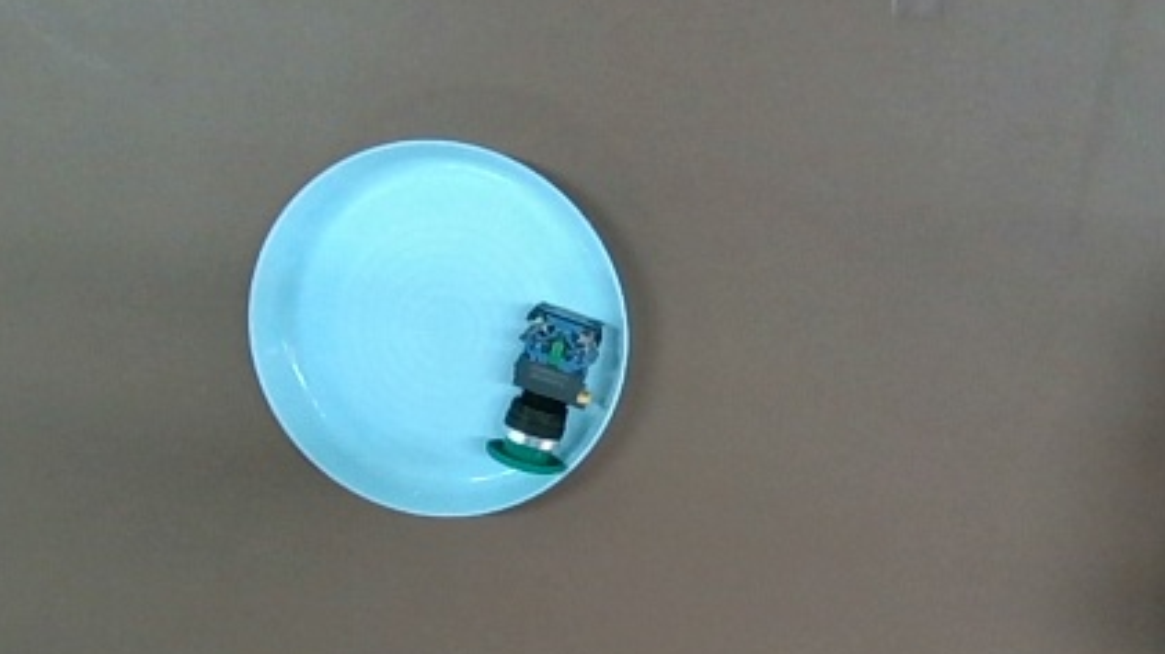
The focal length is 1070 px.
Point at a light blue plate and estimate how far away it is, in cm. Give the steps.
Location: (404, 271)
Edges: (249, 328), (628, 328)
Size in the image = 628 − 249 = 379 px
True size ≈ 18.3 cm
Distance = focal length × true size / size in the image = 1070 × 18.3 / 379 = 51.7 cm
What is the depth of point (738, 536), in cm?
54.8
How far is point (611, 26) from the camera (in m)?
0.496
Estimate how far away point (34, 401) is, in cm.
54.4
